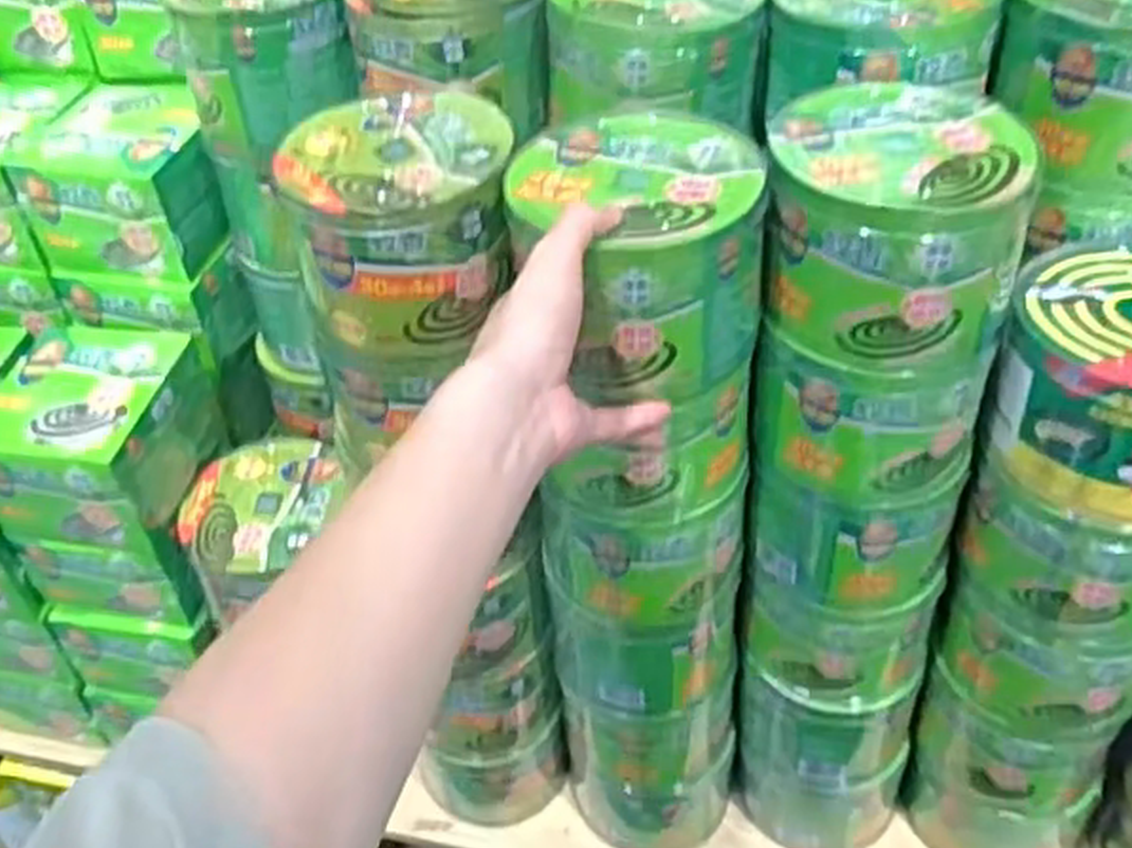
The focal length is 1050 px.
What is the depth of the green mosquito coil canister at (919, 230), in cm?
57.9
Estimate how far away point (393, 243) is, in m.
0.564
